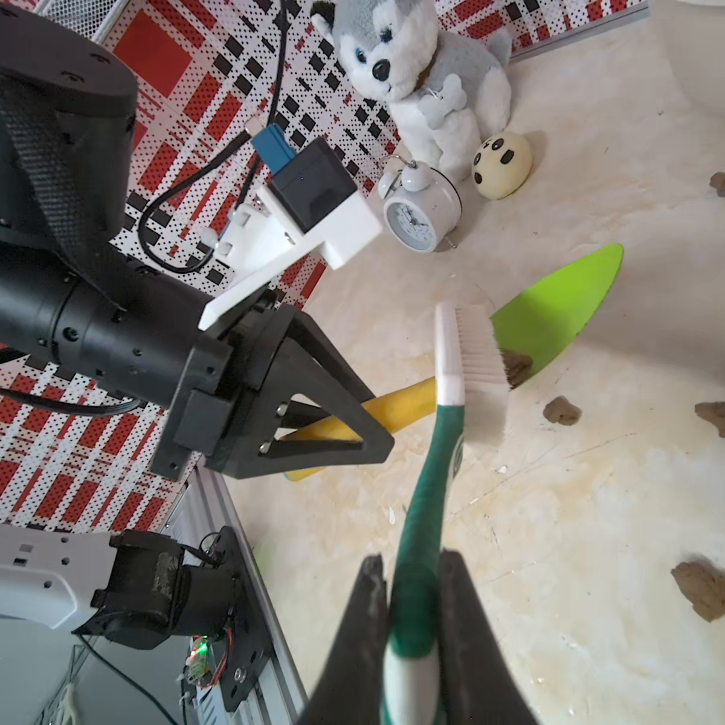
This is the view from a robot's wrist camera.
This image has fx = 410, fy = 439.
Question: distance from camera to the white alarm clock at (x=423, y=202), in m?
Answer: around 0.435 m

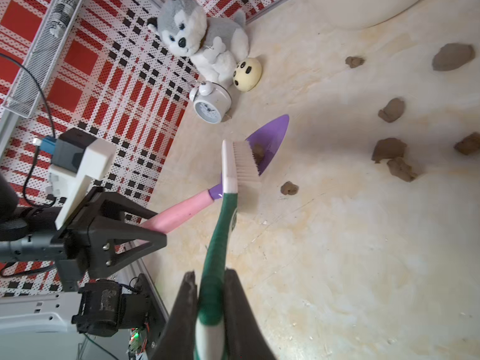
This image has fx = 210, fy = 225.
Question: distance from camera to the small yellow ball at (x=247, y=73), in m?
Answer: around 0.456 m

